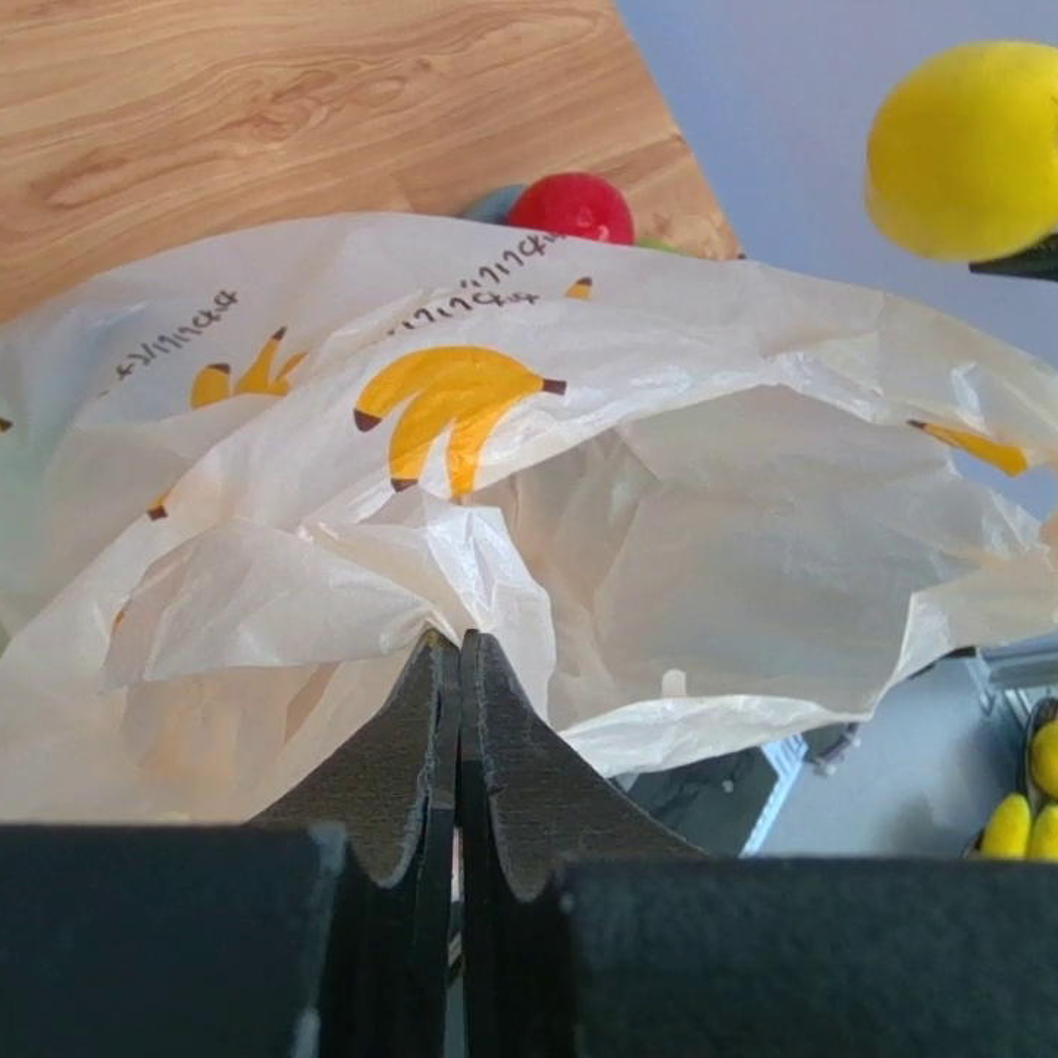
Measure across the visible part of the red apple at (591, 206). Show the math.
Physical size: about 6.4 cm
Endpoints: (521, 195), (630, 213)
Size in pixels = sqrt((630 - 521)^2 + (213 - 195)^2) = 110 px
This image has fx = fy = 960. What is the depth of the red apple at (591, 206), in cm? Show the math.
Depth = focal length * physical size / size in pixels = 960 * 6.4 / 110 = 55.9 cm
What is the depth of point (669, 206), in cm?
74.7
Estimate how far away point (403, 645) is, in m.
0.154
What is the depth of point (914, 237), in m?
0.268
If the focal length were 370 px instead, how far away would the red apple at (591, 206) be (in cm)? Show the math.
Depth = focal length * physical size / size in pixels = 370 * 6.4 / 110 = 21.5 cm
